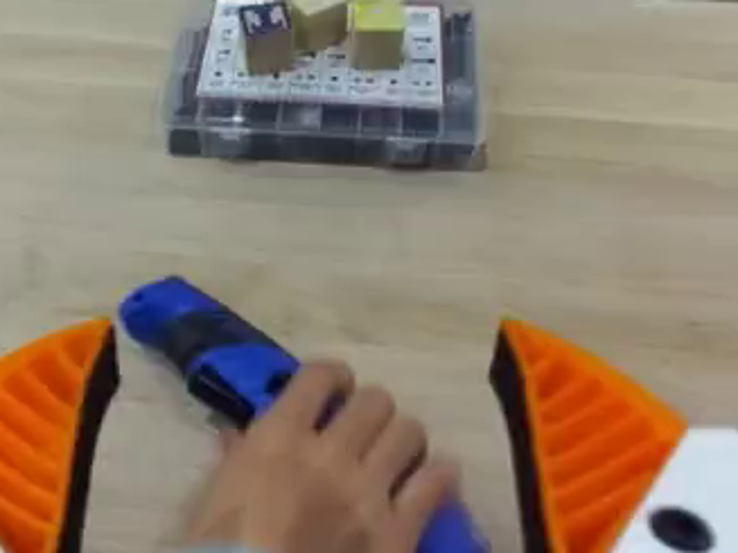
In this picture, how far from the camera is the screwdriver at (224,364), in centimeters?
36.3 centimeters
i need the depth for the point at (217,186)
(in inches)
18.5 inches
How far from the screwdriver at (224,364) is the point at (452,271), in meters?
0.158 meters
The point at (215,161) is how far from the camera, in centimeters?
47.3 centimeters
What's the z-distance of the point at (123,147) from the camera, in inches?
18.5 inches
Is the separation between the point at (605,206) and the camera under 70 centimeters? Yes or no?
yes
